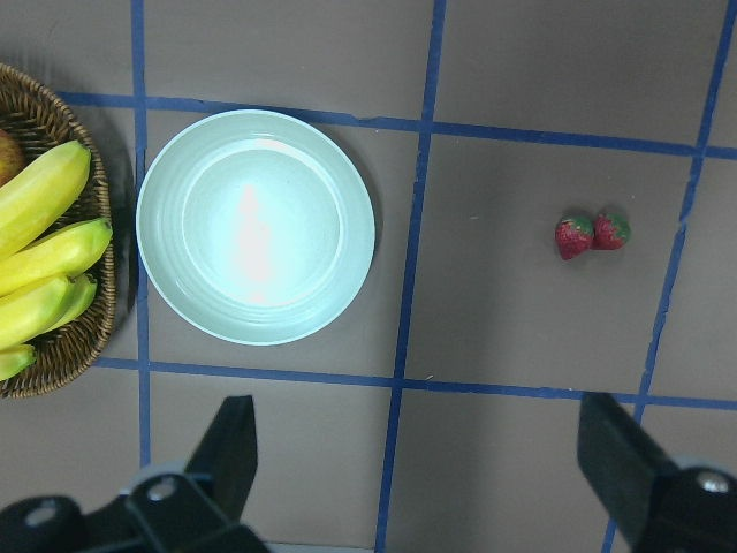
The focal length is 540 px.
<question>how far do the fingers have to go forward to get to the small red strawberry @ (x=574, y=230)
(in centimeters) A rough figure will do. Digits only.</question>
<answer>31</answer>
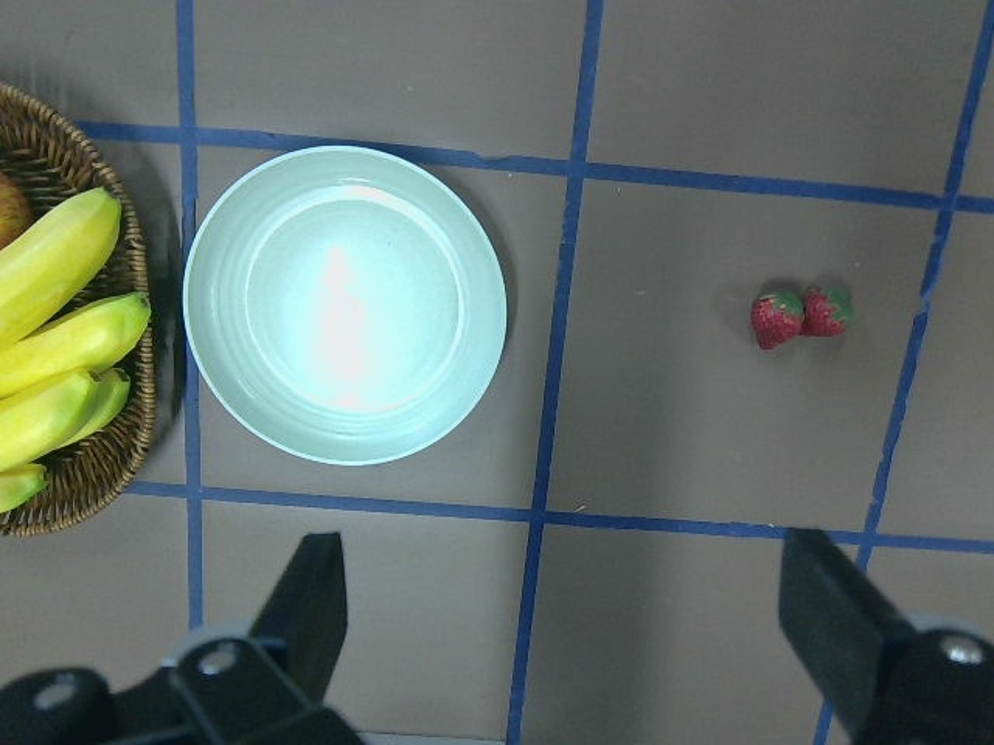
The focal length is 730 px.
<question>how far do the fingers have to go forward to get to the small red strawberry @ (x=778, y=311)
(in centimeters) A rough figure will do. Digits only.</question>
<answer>30</answer>
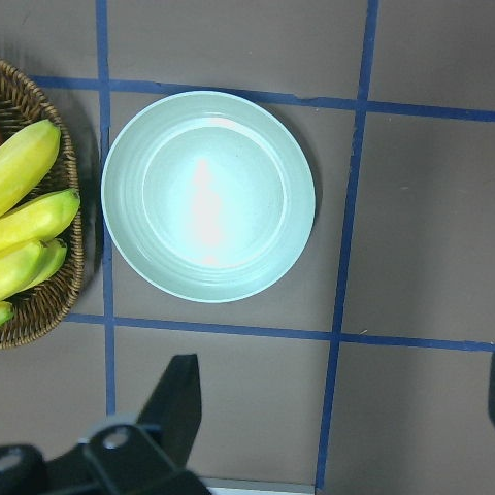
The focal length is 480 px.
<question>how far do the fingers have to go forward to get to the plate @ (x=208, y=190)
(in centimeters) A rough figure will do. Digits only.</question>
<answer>31</answer>
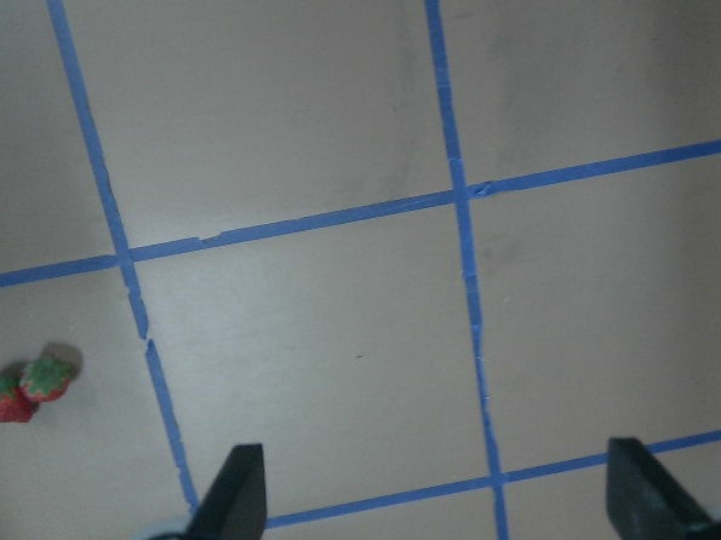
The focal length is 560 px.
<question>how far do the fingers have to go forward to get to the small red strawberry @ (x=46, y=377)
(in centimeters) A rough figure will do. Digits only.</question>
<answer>22</answer>
